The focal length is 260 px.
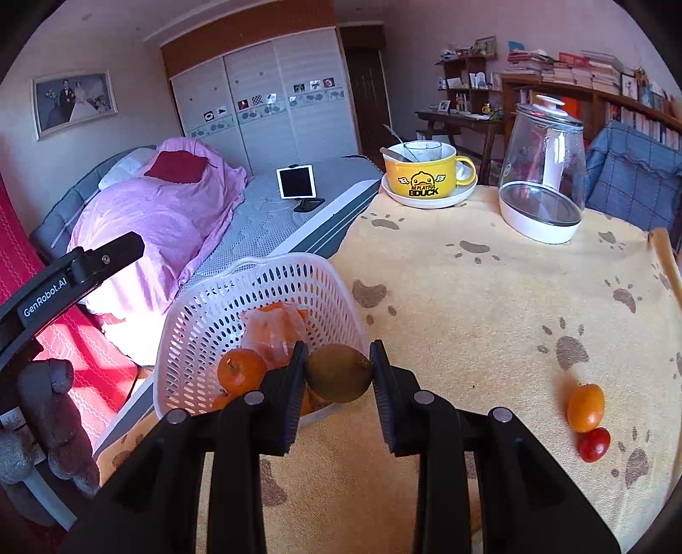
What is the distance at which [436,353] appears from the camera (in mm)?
220

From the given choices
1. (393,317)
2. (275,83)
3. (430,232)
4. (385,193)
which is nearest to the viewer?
(393,317)

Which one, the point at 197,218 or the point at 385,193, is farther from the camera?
the point at 197,218

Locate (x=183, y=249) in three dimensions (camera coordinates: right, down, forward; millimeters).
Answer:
(-703, -142, 1031)

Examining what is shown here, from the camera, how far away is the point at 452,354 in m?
0.21

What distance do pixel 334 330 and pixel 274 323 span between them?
5.4cm

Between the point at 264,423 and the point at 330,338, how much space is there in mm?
170

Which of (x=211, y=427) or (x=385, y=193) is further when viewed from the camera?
(x=385, y=193)

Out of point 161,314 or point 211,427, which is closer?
point 211,427

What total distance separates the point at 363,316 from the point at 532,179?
0.991ft

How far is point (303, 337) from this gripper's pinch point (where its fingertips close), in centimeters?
9.5

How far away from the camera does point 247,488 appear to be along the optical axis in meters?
0.04

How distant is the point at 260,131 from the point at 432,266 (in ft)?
11.64

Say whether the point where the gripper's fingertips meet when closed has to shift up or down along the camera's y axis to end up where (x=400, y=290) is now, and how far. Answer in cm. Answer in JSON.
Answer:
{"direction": "up", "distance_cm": 2.6}

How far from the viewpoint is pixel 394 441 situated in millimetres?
65

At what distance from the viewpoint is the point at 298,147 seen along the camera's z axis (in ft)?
10.45

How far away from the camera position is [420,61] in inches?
98.14

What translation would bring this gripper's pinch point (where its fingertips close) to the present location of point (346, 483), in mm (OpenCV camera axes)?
(5, 109, 19)

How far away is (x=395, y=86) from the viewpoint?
3666mm

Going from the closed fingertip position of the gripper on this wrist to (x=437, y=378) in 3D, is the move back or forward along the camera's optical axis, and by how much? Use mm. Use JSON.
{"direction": "forward", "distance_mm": 73}

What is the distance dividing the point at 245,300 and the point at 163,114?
3.69 m

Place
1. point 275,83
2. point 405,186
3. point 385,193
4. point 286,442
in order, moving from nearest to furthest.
point 286,442 → point 405,186 → point 385,193 → point 275,83

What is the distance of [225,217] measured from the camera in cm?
145.9

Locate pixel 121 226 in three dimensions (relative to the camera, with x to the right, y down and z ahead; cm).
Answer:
(-94.5, -23.5, 83.1)

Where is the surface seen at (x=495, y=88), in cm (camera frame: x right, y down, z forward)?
(127.6, -156.1, 140.9)

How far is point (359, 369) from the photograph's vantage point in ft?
0.34

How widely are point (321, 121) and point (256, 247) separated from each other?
272.6 cm
